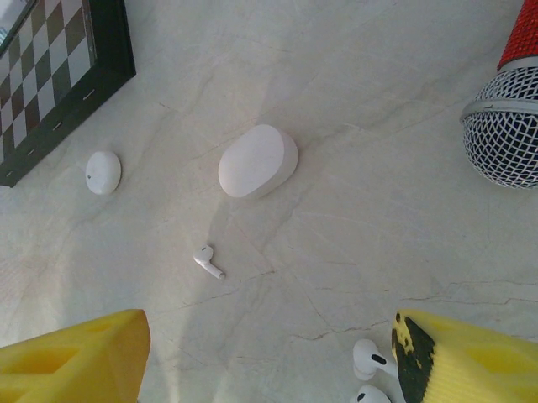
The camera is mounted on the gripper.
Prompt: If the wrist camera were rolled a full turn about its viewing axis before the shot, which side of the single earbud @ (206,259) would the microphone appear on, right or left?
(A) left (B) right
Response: (B) right

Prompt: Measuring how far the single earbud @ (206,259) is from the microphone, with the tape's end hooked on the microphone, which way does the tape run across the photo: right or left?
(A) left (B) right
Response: (A) left

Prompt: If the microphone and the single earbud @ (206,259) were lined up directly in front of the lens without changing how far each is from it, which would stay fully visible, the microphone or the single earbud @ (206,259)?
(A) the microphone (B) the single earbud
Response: (A) the microphone

